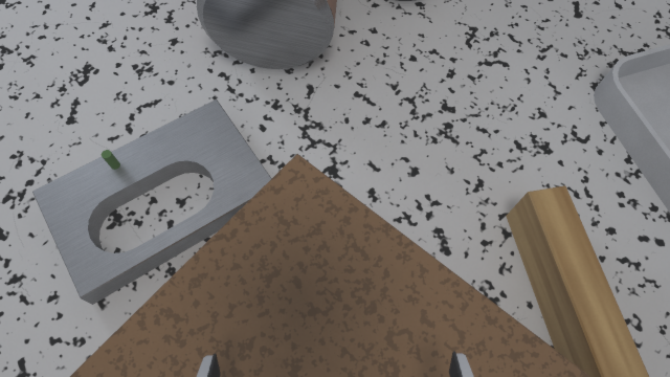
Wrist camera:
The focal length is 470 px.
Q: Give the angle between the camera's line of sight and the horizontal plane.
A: Roughly 64°.
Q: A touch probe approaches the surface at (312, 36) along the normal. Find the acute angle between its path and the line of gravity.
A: Roughly 90°.
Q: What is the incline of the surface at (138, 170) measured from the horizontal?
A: Roughly 0°.
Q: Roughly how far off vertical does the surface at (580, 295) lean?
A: Roughly 90°.
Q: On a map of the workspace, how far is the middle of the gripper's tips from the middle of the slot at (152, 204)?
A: Roughly 5 inches.
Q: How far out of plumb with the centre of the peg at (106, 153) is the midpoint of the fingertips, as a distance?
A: Roughly 6 inches.
